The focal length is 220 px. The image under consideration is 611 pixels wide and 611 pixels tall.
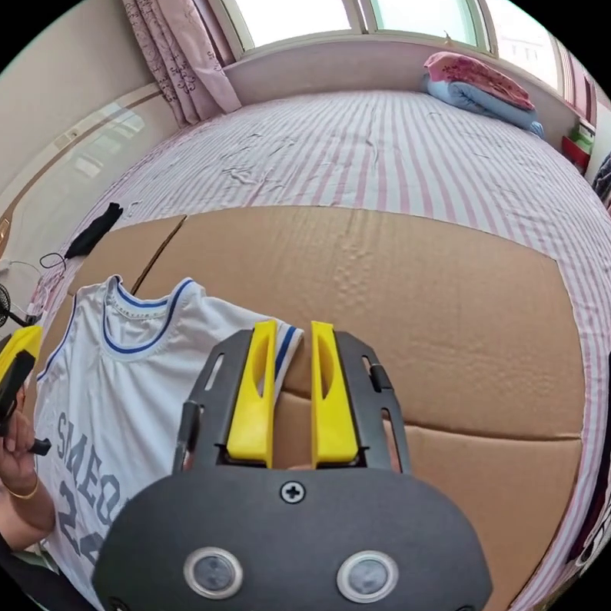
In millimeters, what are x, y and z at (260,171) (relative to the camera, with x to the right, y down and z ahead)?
(-119, -367, 525)

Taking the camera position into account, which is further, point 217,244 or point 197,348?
point 217,244

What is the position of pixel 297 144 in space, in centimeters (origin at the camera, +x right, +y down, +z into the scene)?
(-2.1, -51.1, 58.7)

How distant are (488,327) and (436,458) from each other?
0.15m

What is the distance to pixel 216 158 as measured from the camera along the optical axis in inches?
26.94

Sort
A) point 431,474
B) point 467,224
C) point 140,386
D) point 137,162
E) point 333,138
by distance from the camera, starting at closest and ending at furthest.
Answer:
point 431,474 < point 140,386 < point 467,224 < point 333,138 < point 137,162

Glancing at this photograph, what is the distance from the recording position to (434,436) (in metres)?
0.15

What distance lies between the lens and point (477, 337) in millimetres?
190

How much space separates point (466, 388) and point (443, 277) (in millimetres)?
132

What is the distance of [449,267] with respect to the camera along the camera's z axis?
0.24 metres

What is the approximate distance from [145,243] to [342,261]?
443mm

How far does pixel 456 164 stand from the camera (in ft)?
1.31

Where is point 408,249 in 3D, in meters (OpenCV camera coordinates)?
(0.135, -0.075, 0.264)

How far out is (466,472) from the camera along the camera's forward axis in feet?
0.41

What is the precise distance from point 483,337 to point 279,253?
10.84 inches

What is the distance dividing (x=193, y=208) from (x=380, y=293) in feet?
1.72

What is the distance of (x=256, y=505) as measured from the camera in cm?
3.6

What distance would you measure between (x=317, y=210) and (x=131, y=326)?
0.35m

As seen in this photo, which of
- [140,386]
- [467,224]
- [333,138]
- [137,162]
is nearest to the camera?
[140,386]

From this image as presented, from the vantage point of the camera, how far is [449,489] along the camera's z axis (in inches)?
4.80

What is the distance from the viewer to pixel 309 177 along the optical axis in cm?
45.6

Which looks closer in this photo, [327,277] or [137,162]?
[327,277]

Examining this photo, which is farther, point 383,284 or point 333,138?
point 333,138
